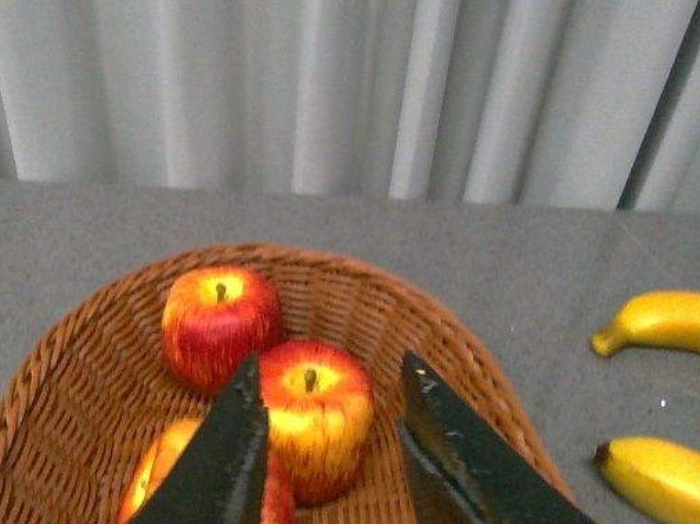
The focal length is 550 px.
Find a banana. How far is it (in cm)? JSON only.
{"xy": [666, 477], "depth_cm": 27.1}
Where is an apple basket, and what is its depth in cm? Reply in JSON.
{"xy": [44, 477], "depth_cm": 25.0}
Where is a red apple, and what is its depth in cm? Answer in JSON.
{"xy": [162, 455], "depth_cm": 21.3}
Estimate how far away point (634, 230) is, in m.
0.554
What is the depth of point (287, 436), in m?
0.241
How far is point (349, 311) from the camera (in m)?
0.349
